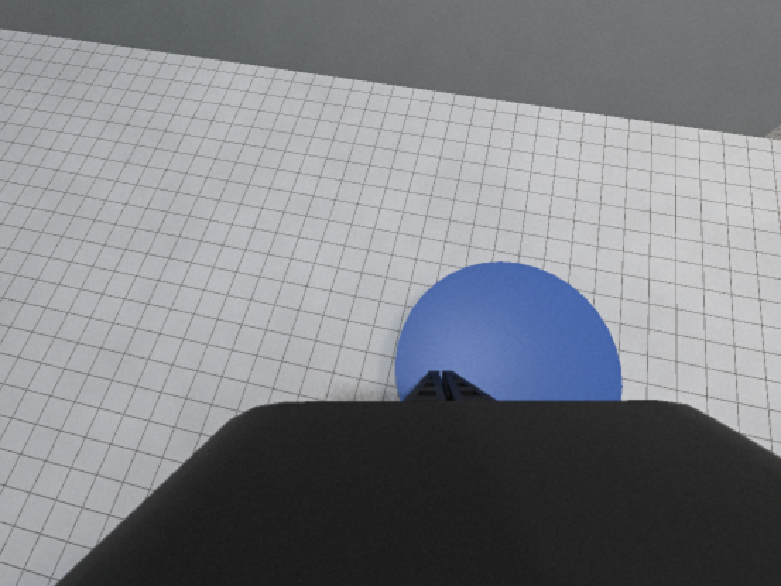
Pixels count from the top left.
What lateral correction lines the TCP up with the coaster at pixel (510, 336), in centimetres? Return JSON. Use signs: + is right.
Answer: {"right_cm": 3.4}
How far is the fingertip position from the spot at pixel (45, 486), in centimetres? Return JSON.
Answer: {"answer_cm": 17.8}
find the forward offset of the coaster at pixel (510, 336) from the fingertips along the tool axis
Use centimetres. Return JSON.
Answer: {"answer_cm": 2.3}
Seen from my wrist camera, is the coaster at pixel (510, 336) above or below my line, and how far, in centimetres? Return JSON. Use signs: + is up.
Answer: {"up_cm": 1.4}
